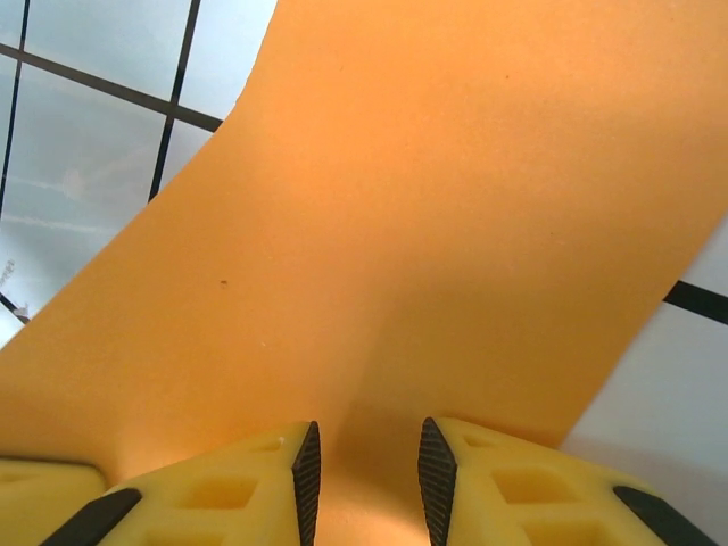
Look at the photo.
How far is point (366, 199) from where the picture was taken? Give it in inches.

Roughly 3.9 inches.

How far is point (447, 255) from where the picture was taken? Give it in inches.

Roughly 3.6 inches.

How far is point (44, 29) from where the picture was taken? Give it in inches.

Roughly 6.6 inches.

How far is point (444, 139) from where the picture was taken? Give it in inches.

Roughly 3.5 inches.

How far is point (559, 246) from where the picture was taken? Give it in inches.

Roughly 3.2 inches.

